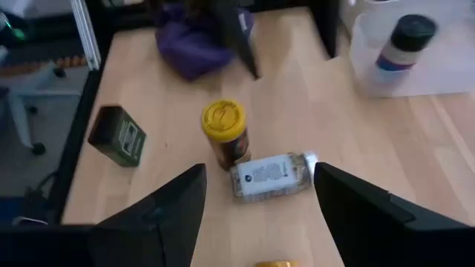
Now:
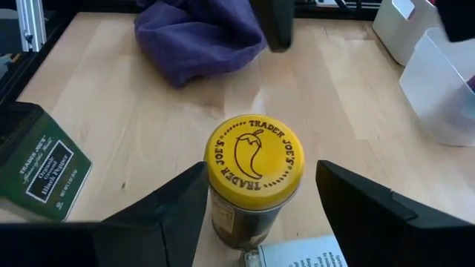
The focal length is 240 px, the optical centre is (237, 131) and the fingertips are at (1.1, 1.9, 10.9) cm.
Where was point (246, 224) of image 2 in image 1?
[226, 149]
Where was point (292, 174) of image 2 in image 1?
[238, 123]
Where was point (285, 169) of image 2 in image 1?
[234, 121]
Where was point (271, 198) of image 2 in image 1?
[230, 134]
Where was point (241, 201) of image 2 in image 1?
[217, 137]
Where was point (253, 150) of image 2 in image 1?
[220, 116]
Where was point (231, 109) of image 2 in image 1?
[226, 90]
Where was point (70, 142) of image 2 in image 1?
[134, 123]
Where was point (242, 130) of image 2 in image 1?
[216, 107]
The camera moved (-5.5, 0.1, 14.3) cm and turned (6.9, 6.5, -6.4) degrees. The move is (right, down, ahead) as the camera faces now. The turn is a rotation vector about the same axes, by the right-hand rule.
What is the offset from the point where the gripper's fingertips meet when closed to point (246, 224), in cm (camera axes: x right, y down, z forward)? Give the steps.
In image 1: (226, 149)
Lens distortion: small
With the camera's turn undone = (226, 149) rotated by (-6.9, -6.5, 6.4) degrees = (194, 176)
Disparity in x = 194 - 246 = -52 px
Pixels from centre = 194 - 237 = -43 px
Depth = (focal length · move right - pixels from centre · move ahead) / disparity = (240 · (-5.5) - (-43) · 14.3) / (-52) = (-1320 - (-614.9)) / (-52) = -705.1 / (-52) = 13.6 cm
Right of the camera = (x - centre x) · depth / focal length = (246 - 237) · 13.6 / 240 = 0.5 cm
Down from the camera = (y - centre y) · depth / focal length = (224 - 131) · 13.6 / 240 = 5.3 cm
From the fingertips = (right, down, depth) - fingertips = (0.5, 5.3, 13.6) - (1.1, 1.9, 10.9) = (-0.6, 3.4, 2.7) cm
Between the fingers? no
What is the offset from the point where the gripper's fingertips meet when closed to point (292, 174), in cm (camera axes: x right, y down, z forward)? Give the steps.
In image 1: (238, 123)
Lens distortion: small
With the camera's turn undone = (238, 123) rotated by (-6.9, -6.5, 6.4) degrees = (210, 151)
Disparity in x = 210 - 292 = -82 px
Pixels from centre = 210 - 237 = -27 px
Depth = (focal length · move right - pixels from centre · move ahead) / disparity = (240 · (-5.5) - (-27) · 14.3) / (-82) = (-1320 - (-386.1)) / (-82) = -933.9 / (-82) = 11.4 cm
Right of the camera = (x - centre x) · depth / focal length = (292 - 237) · 11.4 / 240 = 2.6 cm
Down from the camera = (y - centre y) · depth / focal length = (174 - 131) · 11.4 / 240 = 2.0 cm
From the fingertips = (right, down, depth) - fingertips = (2.6, 2.0, 11.4) - (1.1, 1.9, 10.9) = (1.5, 0.1, 0.5) cm
Between the fingers? yes
